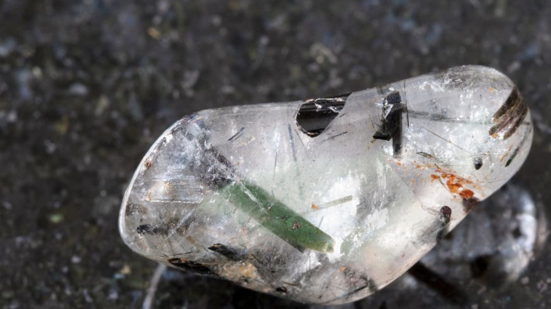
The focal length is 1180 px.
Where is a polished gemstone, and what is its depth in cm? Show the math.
Position in the image: (325, 181)
Edges: (122, 233), (531, 134)
Span in the image = √((531 − 122)² + (233 − 134)²) = 421 px
Real span ≈ 2.1 cm
Depth = focal length × real span / span in the image = 1180 × 2.1 / 421 = 5.9 cm
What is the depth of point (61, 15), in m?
0.076
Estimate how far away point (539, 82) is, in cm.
7.1
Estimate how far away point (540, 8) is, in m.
0.073
